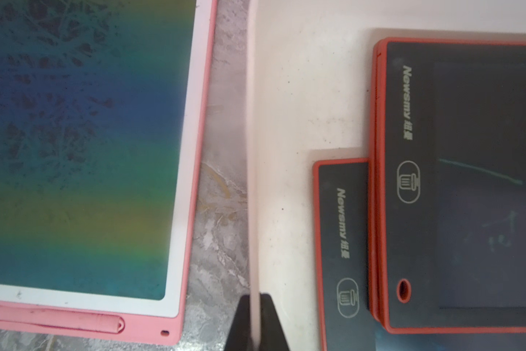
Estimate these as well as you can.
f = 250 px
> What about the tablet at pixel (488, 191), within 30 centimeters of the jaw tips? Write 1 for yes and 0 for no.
1
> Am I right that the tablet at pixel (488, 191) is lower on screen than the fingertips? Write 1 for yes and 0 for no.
0
